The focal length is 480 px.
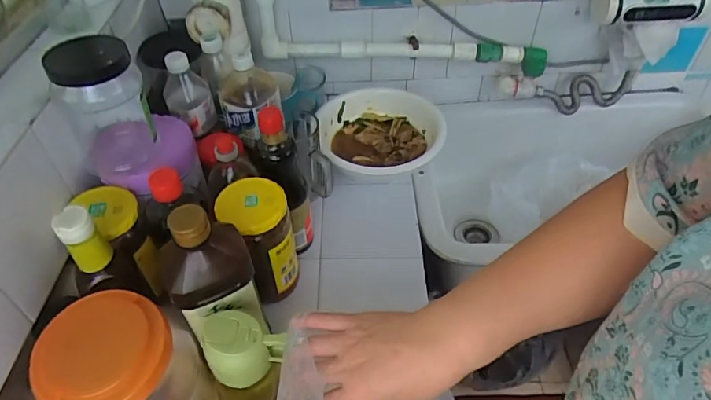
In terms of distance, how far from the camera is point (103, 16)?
2.164ft

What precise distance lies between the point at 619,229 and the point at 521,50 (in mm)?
624

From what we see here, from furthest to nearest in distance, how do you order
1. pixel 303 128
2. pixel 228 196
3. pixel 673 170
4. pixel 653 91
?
pixel 653 91
pixel 303 128
pixel 228 196
pixel 673 170

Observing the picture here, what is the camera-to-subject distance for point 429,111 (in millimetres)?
859

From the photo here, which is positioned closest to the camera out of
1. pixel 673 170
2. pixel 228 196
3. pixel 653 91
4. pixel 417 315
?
pixel 673 170

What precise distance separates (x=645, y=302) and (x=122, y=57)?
0.518m

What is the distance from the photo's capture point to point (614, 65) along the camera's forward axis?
0.897 metres

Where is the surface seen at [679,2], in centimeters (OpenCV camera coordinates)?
(52.7, -32.3, 80.9)

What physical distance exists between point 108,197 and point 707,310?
0.564 m

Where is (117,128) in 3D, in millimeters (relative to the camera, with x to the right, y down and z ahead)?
(-312, -94, 606)

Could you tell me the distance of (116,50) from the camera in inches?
19.89

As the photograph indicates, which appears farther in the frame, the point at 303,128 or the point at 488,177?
the point at 488,177

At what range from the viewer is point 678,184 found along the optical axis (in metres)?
0.323

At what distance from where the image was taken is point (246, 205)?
549mm

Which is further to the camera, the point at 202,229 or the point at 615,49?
the point at 615,49

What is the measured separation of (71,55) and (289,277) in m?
0.366

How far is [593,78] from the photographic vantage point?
965 mm

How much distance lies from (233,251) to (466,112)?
2.225 ft

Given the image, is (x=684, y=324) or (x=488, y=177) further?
(x=488, y=177)

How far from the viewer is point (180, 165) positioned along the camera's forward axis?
62.5 cm

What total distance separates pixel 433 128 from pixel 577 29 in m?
0.333

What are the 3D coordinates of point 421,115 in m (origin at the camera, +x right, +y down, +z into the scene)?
(0.115, -0.150, 0.856)

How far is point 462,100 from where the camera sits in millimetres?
1002
